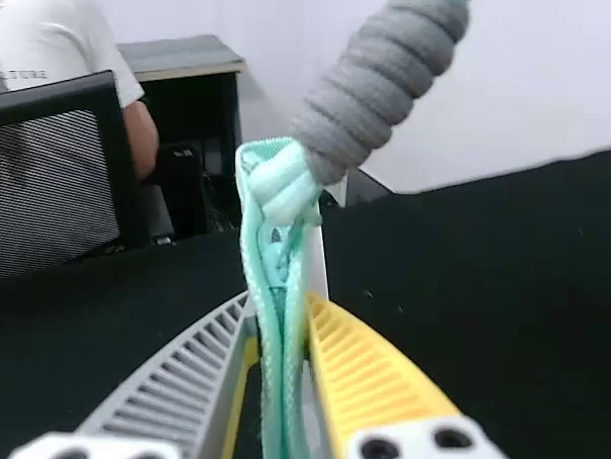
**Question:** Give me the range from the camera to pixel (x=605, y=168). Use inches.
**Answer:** around 22.0in

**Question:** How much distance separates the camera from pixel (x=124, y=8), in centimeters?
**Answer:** around 163.6cm

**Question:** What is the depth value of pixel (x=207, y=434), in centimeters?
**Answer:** around 8.3cm

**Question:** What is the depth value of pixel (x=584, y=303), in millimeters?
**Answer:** around 382mm

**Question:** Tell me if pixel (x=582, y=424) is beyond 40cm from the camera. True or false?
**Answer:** false

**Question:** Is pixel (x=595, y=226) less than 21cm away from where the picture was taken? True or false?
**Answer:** false

